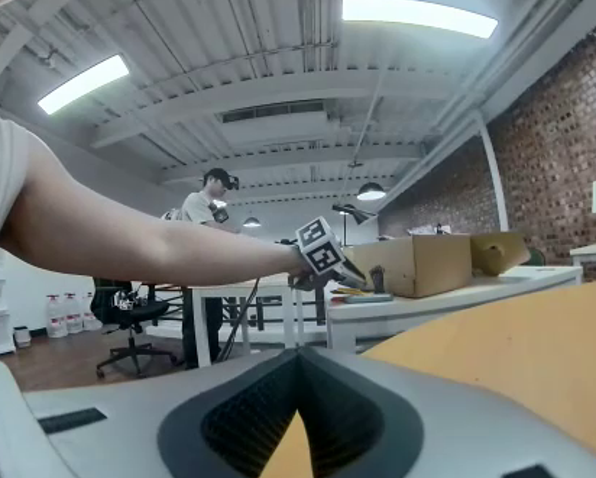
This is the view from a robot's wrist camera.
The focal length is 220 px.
- Checking: how far is pixel [305, 212] from my camera right now?
- 4.79 metres
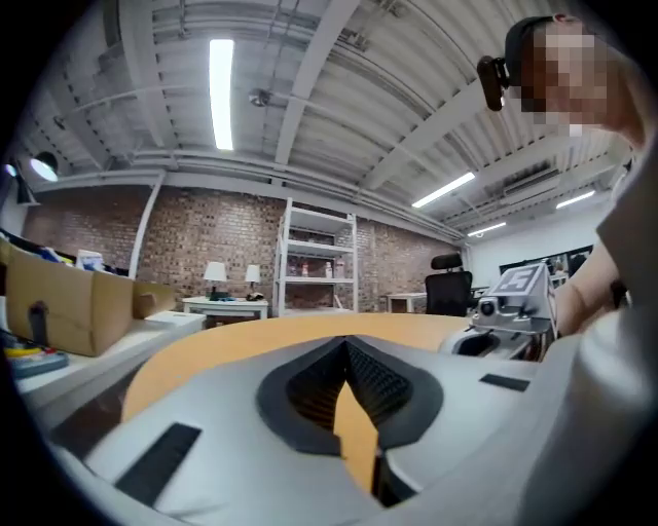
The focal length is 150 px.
- Checking: how far is pixel [411, 241] from my camera right now?
- 3.76 metres
